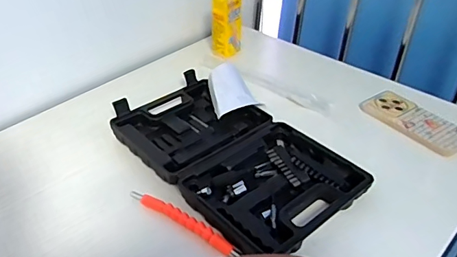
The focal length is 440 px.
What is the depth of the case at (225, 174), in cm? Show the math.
Edges: (113, 101), (320, 224)
Real size ≈ 35.3 cm
Size in the image = √((320 - 113)² + (224 - 101)²) = 241 px
Distance from the camera = focal length · real size / size in the image = 440 · 35.3 / 241 = 64.4 cm
